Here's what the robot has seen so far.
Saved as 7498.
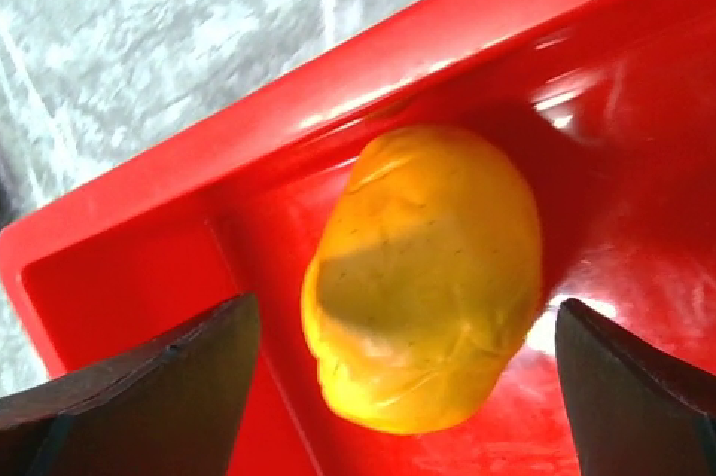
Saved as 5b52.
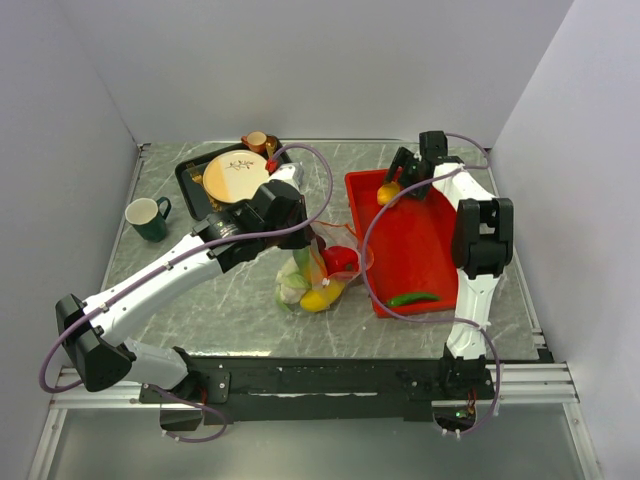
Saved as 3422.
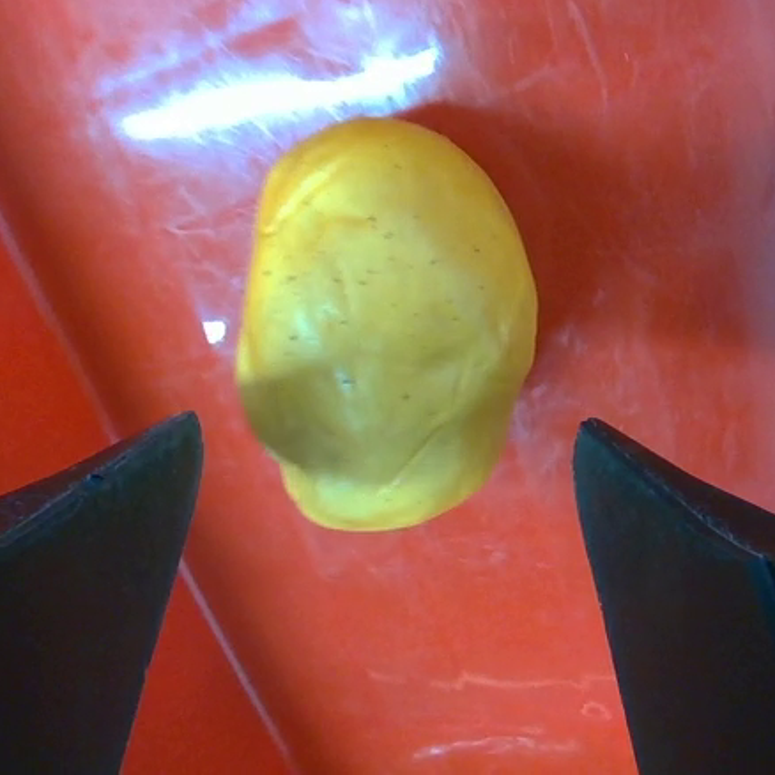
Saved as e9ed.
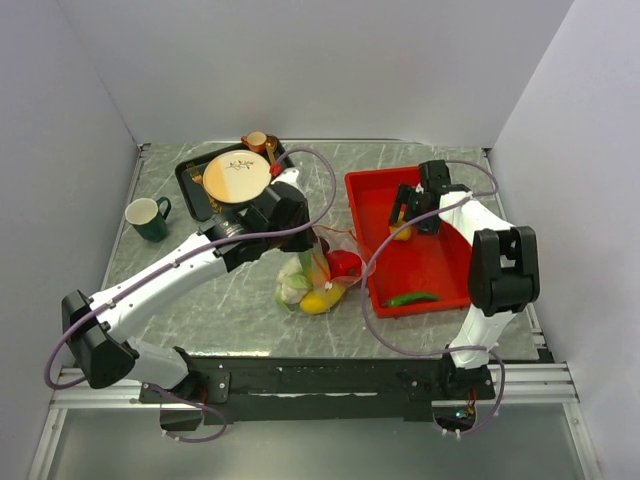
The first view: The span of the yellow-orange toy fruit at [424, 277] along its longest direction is 8 centimeters.
